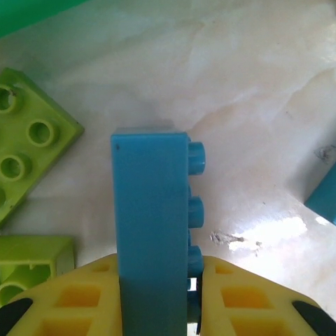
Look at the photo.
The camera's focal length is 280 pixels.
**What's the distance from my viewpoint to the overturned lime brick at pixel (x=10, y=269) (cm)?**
9.7cm

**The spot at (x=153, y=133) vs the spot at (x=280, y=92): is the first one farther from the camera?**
no

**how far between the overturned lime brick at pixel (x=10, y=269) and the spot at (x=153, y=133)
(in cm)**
7.8cm

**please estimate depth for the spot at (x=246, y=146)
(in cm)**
10.4cm

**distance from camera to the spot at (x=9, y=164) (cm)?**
9.5cm

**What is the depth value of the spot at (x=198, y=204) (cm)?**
7.6cm

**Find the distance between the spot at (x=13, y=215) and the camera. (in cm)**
10.9cm

